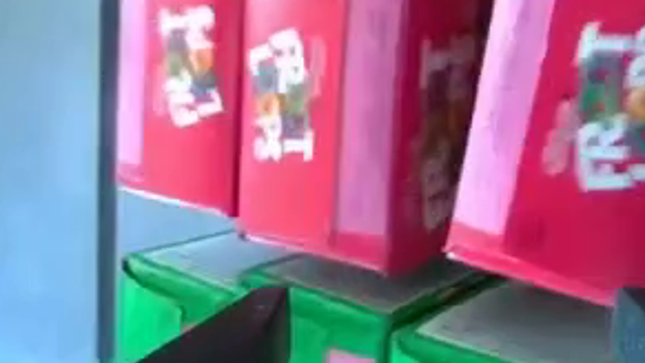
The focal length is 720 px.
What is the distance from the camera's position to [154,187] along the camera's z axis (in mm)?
182

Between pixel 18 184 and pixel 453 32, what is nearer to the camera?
pixel 453 32

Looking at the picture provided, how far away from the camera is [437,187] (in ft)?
0.49

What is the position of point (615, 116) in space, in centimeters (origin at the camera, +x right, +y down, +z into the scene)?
(4.9, -1.1, 11.7)

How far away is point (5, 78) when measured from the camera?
203.9 cm

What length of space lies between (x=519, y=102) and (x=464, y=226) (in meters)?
0.03

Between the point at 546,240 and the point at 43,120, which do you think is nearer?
the point at 546,240

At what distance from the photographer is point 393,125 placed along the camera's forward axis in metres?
0.14

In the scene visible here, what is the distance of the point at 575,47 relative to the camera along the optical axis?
118mm

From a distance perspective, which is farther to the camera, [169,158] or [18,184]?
[18,184]

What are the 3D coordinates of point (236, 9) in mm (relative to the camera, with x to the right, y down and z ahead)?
(-18, -37, 160)

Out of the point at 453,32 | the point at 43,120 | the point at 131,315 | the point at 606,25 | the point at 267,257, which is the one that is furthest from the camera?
the point at 43,120

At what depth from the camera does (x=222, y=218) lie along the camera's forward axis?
17.3 cm

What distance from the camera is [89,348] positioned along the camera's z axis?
1921 mm

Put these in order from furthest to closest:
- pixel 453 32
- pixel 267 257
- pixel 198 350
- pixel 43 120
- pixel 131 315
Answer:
pixel 43 120 > pixel 131 315 > pixel 267 257 > pixel 453 32 > pixel 198 350

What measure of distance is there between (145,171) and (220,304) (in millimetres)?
39

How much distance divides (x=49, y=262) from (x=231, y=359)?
2.05 metres

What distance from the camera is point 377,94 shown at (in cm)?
14.0

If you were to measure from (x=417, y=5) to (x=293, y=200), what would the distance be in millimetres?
48

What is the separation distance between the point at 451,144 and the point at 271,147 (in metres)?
0.04

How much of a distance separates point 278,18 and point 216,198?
44 mm

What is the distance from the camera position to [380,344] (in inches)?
5.77

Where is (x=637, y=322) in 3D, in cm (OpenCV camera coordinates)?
(4.3, 1.9, 9.3)
